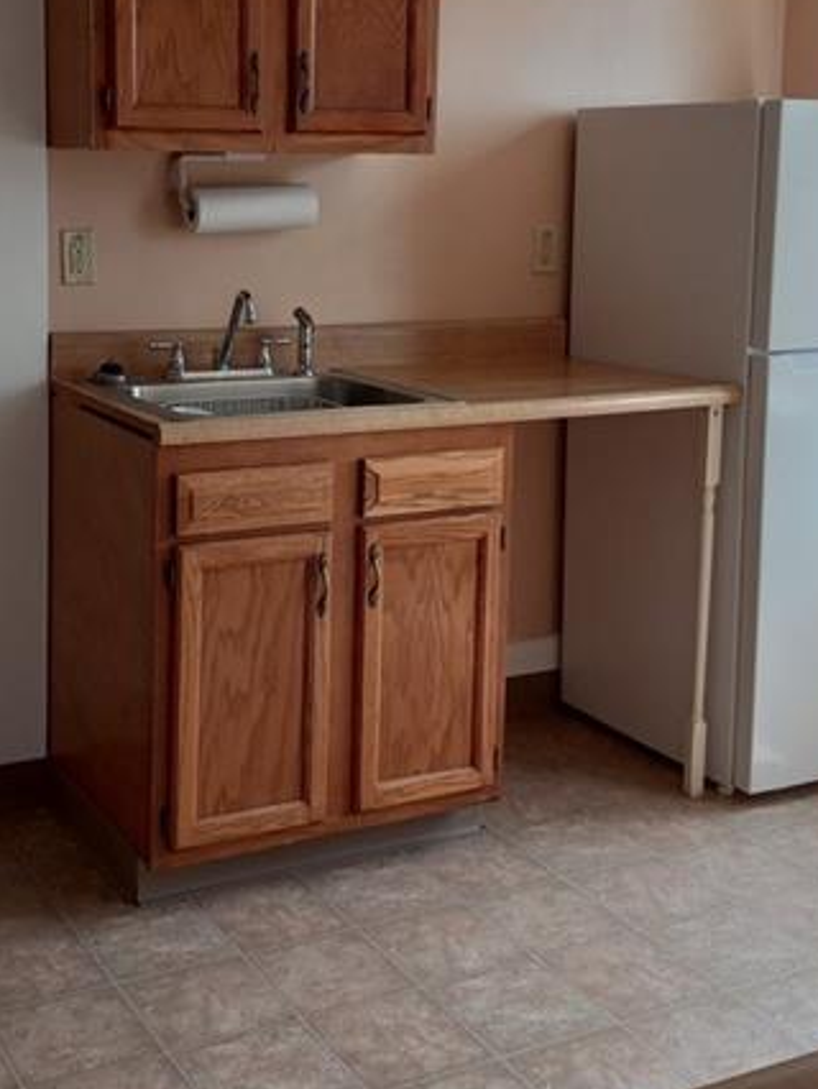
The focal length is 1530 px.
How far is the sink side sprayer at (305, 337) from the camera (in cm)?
335.5
